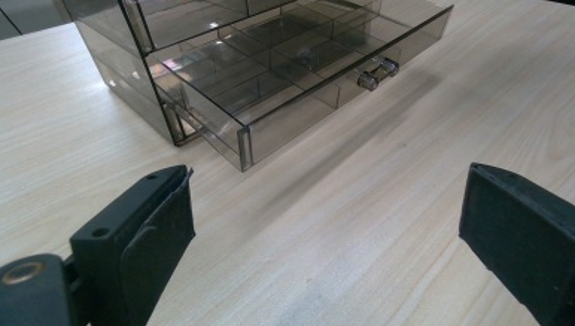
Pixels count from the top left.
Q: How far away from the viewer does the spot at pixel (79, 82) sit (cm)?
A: 30.6 cm
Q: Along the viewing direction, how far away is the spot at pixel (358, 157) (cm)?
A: 22.5 cm
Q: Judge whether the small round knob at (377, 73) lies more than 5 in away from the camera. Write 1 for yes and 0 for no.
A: 1
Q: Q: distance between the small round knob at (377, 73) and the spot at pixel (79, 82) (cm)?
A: 27.2 cm
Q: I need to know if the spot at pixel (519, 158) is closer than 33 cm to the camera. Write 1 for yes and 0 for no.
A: 1
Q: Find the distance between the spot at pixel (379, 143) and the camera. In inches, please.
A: 9.2 in
